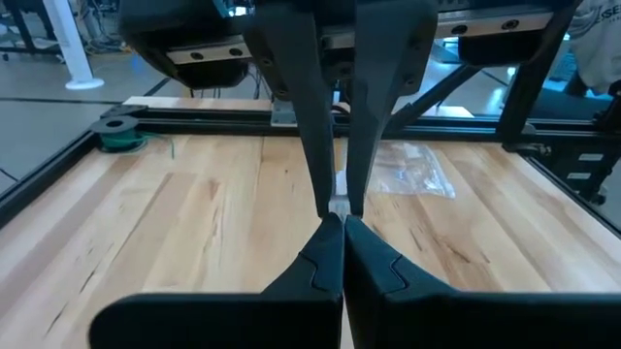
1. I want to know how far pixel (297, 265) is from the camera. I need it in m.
0.069 meters
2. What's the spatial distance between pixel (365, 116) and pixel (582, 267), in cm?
37.8 centimeters
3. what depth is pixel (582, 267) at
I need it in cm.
34.4 centimeters
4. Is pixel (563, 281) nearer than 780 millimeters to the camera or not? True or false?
True
